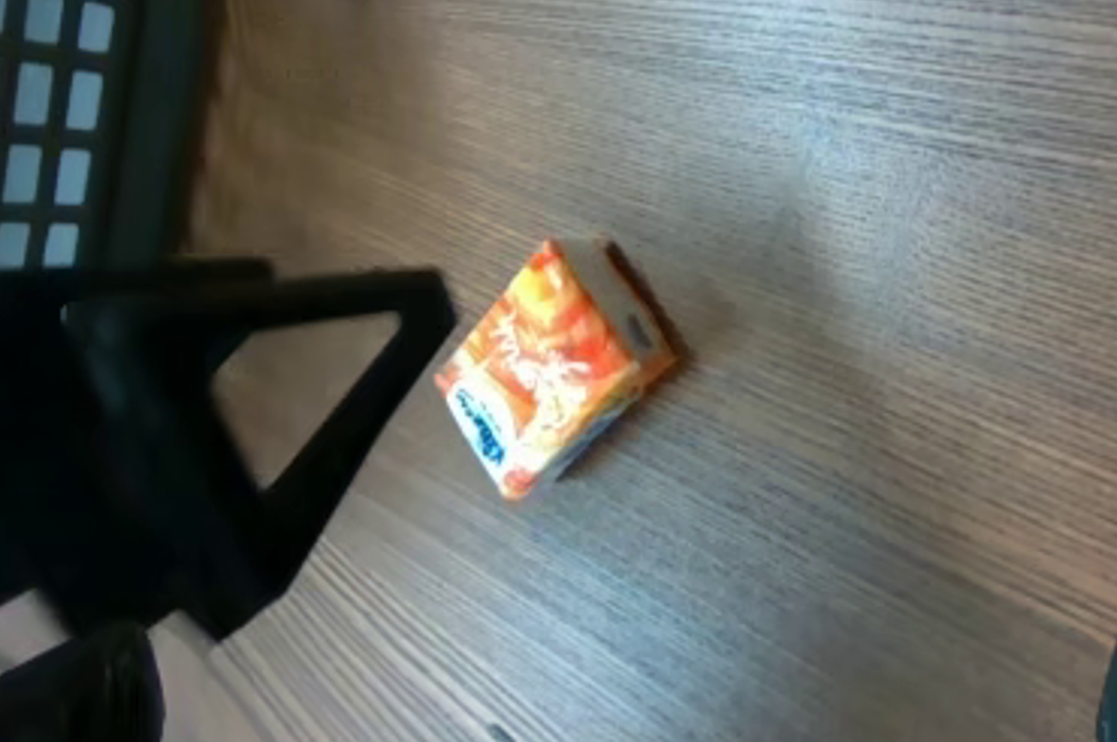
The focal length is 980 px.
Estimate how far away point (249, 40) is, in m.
0.450
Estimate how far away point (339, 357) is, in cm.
41.1
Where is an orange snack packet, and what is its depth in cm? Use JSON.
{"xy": [563, 357], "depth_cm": 29.4}
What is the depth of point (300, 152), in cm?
42.6
